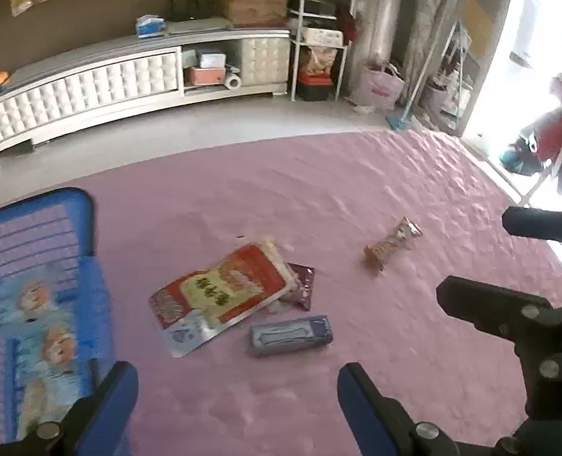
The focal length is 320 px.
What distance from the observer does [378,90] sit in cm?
164.9

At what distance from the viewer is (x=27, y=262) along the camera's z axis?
0.827 ft

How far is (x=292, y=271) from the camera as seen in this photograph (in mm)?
329

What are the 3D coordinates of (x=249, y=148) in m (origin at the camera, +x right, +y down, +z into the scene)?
(-0.049, -0.133, 0.525)

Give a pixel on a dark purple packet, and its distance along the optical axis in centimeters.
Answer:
[302, 284], 34.5 centimeters

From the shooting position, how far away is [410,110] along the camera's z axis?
5.550ft

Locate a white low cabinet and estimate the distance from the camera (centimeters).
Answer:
[126, 79], 127.0 centimeters

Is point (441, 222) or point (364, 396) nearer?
point (364, 396)

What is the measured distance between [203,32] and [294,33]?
1.506 ft

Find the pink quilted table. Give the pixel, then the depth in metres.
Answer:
(336, 179), 0.492 metres

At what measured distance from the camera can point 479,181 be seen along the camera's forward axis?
571mm

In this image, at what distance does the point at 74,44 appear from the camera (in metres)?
1.250

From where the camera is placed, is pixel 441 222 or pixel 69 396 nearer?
pixel 69 396

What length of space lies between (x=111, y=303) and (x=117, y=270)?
4.5 cm

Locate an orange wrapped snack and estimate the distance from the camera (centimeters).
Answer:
[392,242], 37.9 centimeters

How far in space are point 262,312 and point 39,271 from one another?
0.764 ft

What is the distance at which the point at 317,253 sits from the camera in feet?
1.252

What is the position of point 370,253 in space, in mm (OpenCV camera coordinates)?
(106, 28, 374)

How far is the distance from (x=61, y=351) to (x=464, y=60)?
289.4 centimetres

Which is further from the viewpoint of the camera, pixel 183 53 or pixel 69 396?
pixel 183 53

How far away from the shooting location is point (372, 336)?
1.022 ft

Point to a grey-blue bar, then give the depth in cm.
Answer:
(292,336), 28.5 cm
